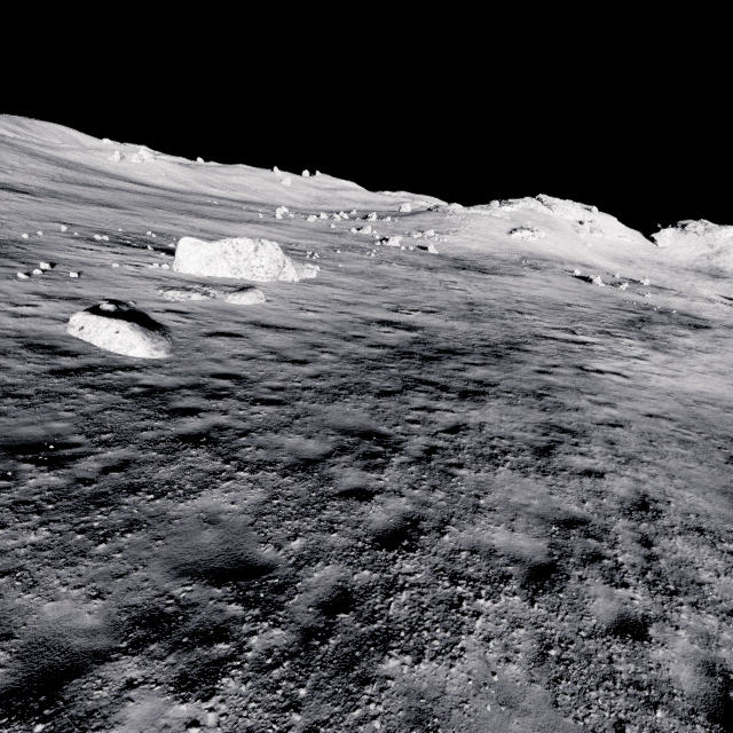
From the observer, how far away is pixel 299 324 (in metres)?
14.8

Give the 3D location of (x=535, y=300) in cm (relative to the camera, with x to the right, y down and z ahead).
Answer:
(1419, -553, 3078)

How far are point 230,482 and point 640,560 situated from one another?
695 centimetres

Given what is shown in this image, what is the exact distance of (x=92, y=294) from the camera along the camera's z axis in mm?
13227

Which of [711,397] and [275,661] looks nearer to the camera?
[275,661]

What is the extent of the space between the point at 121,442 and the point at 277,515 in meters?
3.24

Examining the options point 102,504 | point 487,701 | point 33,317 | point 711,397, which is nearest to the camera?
point 487,701

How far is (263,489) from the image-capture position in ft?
19.6

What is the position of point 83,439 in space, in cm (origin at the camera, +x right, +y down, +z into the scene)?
(-492, 126, 636)

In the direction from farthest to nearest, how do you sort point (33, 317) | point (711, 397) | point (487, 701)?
point (711, 397) > point (33, 317) > point (487, 701)

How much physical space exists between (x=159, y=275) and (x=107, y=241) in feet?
26.0

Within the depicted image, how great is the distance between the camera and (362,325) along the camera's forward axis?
16406mm

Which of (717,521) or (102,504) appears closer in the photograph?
(102,504)

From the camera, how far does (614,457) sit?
9.43 metres

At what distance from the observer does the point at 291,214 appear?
66.6m

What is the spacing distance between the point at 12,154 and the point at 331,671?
8118 cm

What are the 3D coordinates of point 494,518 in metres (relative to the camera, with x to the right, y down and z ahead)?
(2.22, 2.64, 6.38)

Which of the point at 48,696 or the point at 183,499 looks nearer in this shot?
the point at 48,696

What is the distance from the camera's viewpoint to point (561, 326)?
23453 mm

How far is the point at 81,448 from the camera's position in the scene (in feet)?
20.1

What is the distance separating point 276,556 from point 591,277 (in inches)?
2428

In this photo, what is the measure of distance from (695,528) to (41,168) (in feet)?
238

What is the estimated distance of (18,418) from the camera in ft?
21.6
